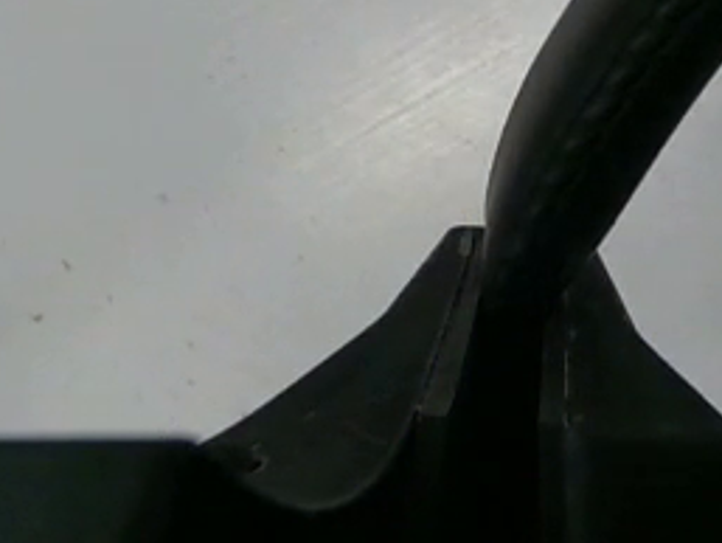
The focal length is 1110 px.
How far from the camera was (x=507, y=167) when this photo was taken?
110mm

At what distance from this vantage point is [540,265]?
0.358 ft

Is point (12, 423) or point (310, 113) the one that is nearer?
point (310, 113)

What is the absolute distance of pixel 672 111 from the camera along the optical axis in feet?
0.34

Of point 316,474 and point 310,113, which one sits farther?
point 310,113

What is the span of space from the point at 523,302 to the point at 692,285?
264mm

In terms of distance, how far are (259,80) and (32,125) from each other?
0.10 metres

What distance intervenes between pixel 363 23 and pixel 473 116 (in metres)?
0.05

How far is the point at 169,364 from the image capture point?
44.2cm

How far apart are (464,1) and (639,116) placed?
10.73 inches

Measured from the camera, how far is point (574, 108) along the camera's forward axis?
0.10m

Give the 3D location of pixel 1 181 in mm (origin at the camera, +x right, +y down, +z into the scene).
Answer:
(-134, -36, 449)

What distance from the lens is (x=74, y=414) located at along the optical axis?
18.26 inches

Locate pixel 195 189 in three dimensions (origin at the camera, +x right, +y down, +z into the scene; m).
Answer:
(-0.059, -0.031, 0.419)

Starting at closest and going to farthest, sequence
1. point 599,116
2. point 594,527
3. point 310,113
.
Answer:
point 594,527
point 599,116
point 310,113

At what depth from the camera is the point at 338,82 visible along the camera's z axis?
388 millimetres

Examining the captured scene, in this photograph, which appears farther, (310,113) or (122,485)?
(310,113)

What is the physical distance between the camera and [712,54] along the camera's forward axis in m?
0.10

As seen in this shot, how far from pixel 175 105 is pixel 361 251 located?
0.283 feet

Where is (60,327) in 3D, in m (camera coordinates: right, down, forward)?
(-0.113, 0.020, 0.456)

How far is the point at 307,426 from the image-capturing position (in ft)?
0.28

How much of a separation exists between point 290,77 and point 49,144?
0.10 metres

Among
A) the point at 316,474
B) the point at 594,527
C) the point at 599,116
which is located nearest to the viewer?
the point at 594,527
